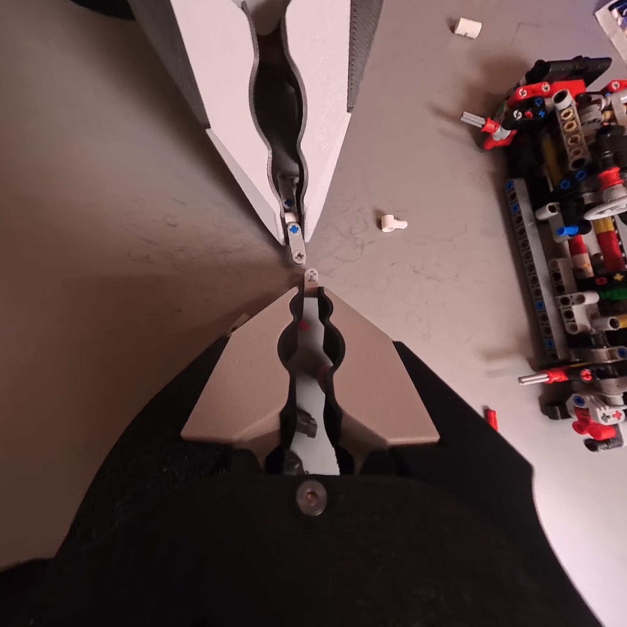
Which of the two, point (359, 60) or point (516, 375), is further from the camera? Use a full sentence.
Between point (359, 60) and point (516, 375), the more distant from the lens is point (516, 375).
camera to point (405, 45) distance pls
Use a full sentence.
The picture puts point (405, 45) at a depth of 187 mm.
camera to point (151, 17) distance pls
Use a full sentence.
In this image, the depth of point (151, 17) is roughly 91 mm.
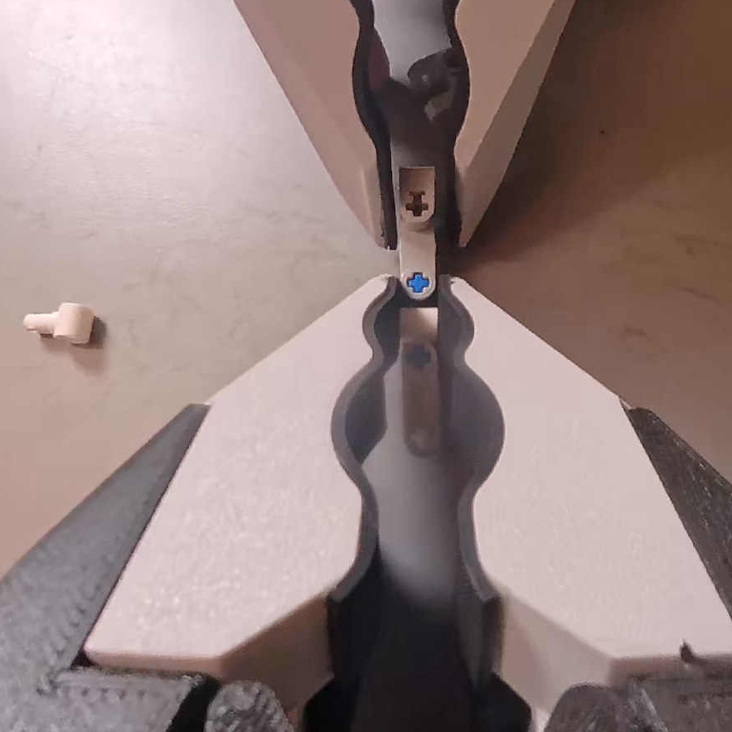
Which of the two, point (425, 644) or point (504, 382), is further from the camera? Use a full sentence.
Between point (425, 644) and point (504, 382), the more distant from the lens is point (425, 644).
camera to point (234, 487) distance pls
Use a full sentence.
The picture puts point (234, 487) at a depth of 85 mm.
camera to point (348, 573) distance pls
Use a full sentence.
In this image, the depth of point (348, 573) is roughly 73 mm.
